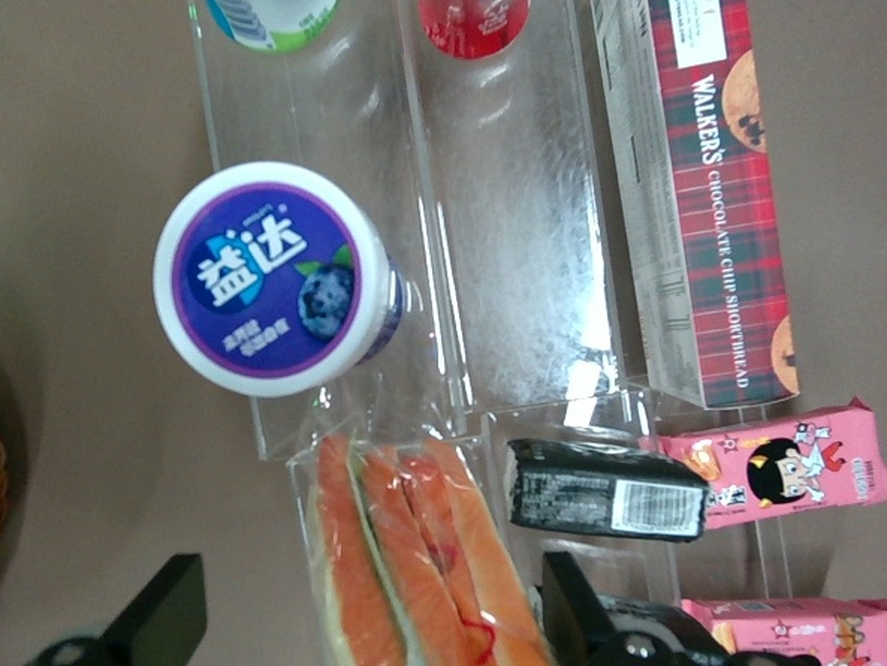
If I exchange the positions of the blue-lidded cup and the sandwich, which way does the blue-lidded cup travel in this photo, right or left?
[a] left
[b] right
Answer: b
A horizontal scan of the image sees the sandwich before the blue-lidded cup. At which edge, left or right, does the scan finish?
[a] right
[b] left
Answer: b
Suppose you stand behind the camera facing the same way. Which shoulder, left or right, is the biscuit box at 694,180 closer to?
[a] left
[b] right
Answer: b
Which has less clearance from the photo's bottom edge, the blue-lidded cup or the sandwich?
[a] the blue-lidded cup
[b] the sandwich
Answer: b
